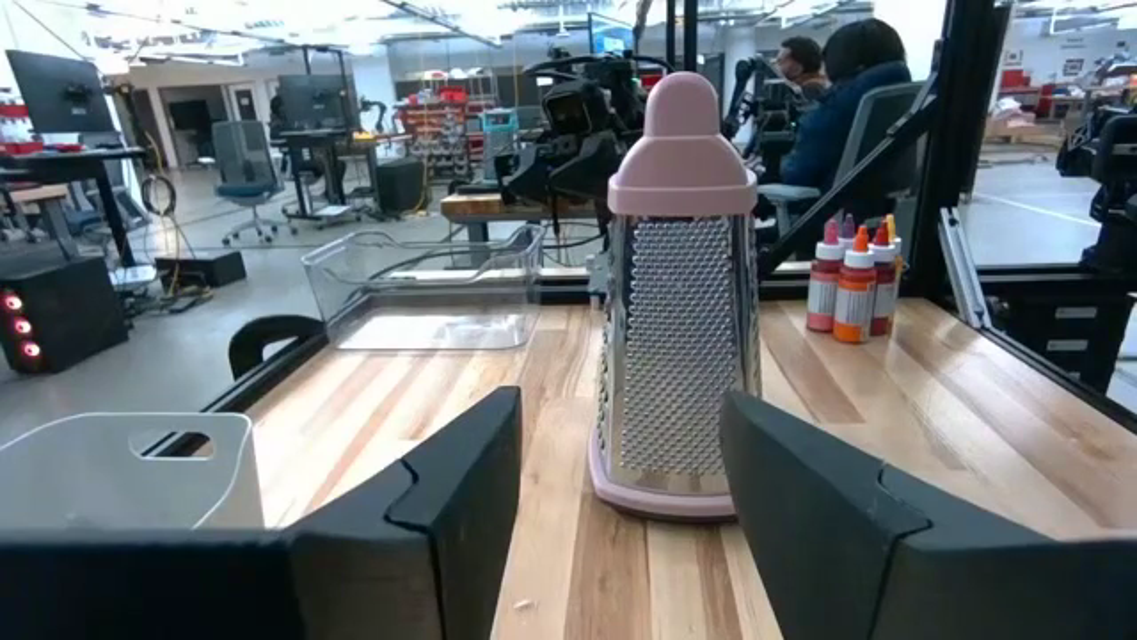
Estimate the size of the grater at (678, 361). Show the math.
True size ≈ 25.2 cm
Opposite edges: (667, 517), (700, 77)
Size in pixels = √((700 - 667)² + (517 - 77)²) = 441 px
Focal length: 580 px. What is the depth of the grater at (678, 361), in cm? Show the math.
Distance = focal length × true size / size in pixels = 580 × 25.2 / 441 = 33.1 cm
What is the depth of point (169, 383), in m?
2.352
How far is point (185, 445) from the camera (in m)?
0.421
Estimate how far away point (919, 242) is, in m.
0.746
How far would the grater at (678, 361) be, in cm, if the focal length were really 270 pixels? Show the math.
Distance = focal length × true size / size in pixels = 270 × 25.2 / 441 = 15.4 cm
